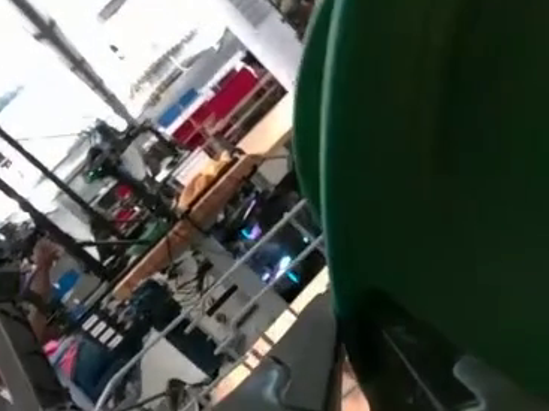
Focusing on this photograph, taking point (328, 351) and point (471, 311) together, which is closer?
point (328, 351)

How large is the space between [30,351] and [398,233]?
574mm

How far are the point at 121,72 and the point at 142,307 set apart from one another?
11.061ft

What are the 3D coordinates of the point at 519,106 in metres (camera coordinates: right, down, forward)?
(0.061, -0.024, 0.117)

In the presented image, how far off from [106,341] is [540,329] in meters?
2.031

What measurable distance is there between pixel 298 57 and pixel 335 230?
185.0cm

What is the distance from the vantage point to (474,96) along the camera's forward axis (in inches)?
4.44

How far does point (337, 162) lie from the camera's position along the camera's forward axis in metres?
0.095

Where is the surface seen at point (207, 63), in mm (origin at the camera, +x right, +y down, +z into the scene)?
(-681, -1456, 5123)

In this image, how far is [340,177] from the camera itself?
3.80 inches

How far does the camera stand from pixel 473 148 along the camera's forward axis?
118mm

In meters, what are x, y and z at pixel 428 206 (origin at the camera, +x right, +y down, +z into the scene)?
(0.038, 0.000, 0.116)

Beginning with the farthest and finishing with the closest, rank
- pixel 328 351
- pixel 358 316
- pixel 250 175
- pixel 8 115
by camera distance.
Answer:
pixel 8 115 → pixel 250 175 → pixel 358 316 → pixel 328 351

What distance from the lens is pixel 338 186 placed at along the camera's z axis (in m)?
0.097

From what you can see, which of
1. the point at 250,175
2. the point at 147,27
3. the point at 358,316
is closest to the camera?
the point at 358,316

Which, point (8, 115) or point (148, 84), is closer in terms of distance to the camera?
point (8, 115)

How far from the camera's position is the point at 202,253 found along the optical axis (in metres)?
1.991

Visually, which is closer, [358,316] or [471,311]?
[358,316]

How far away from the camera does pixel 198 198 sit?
2.039 metres

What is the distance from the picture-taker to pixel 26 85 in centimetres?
418.8

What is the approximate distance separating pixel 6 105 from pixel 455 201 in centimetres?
463.9

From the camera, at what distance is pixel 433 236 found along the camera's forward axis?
119 mm
